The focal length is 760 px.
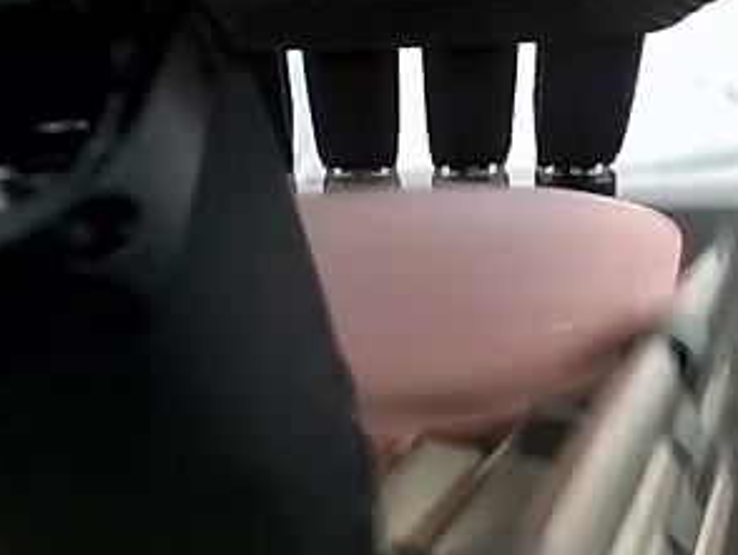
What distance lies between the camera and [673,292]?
0.101 meters

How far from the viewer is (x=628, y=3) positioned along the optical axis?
0.073 meters

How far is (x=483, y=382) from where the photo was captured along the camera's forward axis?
3.67 inches

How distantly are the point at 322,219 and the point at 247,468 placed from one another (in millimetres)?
46

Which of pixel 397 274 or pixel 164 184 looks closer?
pixel 164 184

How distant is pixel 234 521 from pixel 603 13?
59mm

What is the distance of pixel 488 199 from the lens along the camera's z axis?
106 mm

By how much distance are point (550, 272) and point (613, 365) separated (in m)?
0.015

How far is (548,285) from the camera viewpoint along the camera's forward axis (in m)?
0.098

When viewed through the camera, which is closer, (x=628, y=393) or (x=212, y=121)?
(x=212, y=121)

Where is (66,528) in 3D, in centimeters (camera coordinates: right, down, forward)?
(-2.2, 1.8, 5.7)

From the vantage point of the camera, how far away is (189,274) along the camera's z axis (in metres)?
0.055

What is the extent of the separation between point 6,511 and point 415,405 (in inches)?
1.88

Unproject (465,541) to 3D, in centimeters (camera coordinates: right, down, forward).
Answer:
(0.8, 2.3, 6.5)

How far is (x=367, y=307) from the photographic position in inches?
3.73

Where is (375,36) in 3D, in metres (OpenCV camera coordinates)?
(0.001, -0.025, 0.078)

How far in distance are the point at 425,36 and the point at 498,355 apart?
40mm

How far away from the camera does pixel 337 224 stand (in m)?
0.101

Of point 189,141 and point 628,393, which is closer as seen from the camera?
point 189,141

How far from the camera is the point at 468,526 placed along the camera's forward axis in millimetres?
67

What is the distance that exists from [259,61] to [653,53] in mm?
304
